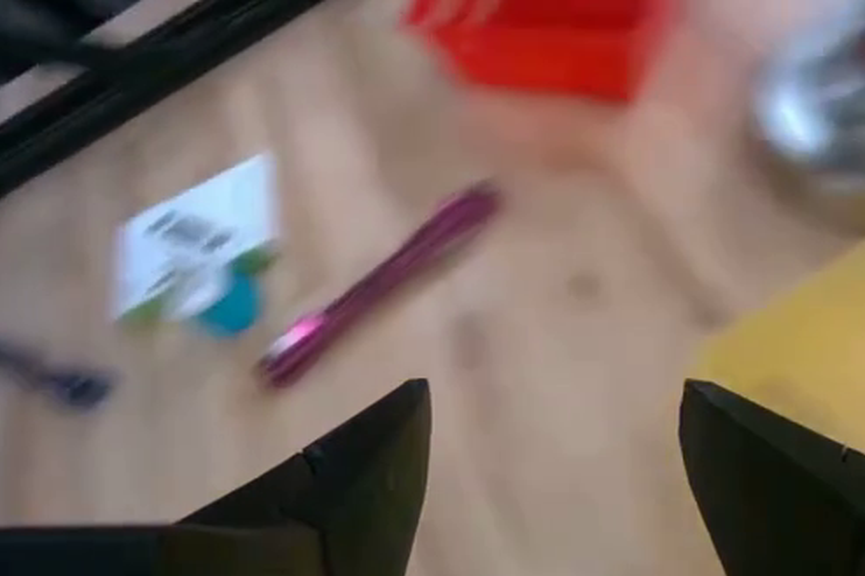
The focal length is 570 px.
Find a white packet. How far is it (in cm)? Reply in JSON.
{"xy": [200, 245], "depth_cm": 36.9}
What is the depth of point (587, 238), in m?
0.300
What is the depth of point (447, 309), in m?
0.308
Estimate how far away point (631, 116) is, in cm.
32.6
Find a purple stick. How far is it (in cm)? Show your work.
Position in the image: (380, 280)
Edges: (263, 377), (496, 189)
Span in the image = sqrt((496 - 263)^2 + (377 - 189)^2) = 299 px
Actual span: about 16.8 cm
Depth = focal length * actual span / span in the image = 570 * 16.8 / 299 = 32.0 cm
